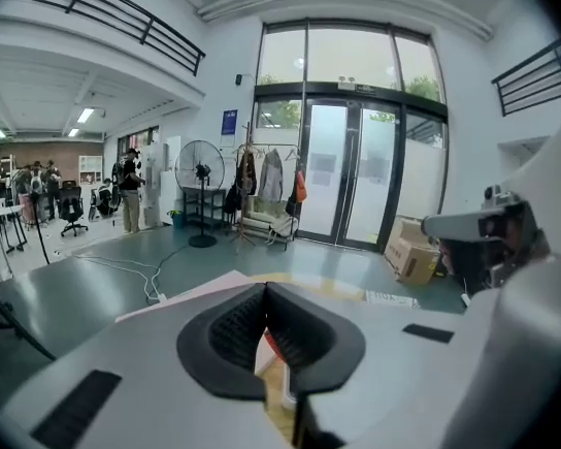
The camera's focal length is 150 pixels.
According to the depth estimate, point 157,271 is 1.30 meters from the camera.
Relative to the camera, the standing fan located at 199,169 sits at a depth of 1.76 meters.
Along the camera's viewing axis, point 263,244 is 2.36 meters out.
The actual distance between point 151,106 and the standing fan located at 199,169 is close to 2.71 meters.
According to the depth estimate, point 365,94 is 1.84 meters from the camera.
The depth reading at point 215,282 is 0.37 meters.
